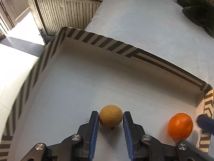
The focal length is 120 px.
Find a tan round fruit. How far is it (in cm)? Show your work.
Position in the image: (111, 118)
Opposite edges: (99, 112), (122, 120)
Size in pixels = sqrt((122 - 99)**2 + (120 - 112)**2) = 24 px
True size ~ 2.4 cm
Distance = focal length * true size / size in pixels = 120 * 2.4 / 24 = 12.0 cm
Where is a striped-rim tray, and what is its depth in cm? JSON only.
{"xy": [115, 48], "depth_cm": 14.0}
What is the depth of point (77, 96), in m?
0.14
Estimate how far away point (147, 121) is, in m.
0.14
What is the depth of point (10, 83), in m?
0.89
